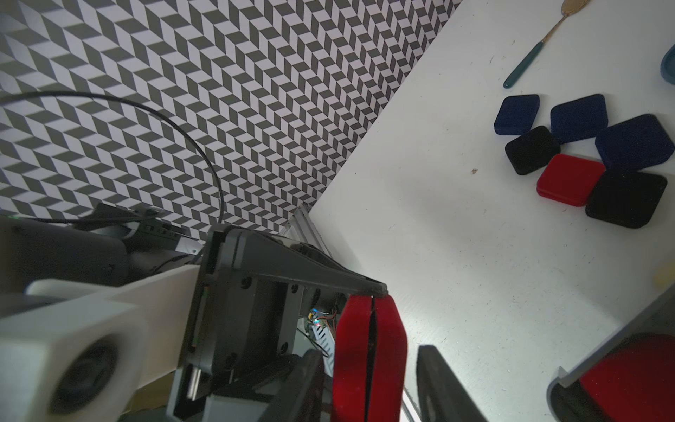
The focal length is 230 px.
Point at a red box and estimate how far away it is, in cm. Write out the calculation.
Pixel: (566, 183)
Endpoints: (563, 202), (576, 157)
Apparent size = √((576 - 563)² + (202 - 157)²) = 47 px
Real size ≈ 6.3 cm
Depth = focal length × real size / apparent size = 230 × 6.3 / 47 = 30.8 cm
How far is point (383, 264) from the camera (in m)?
0.461
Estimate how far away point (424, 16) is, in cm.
54.6
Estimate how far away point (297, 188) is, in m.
0.654
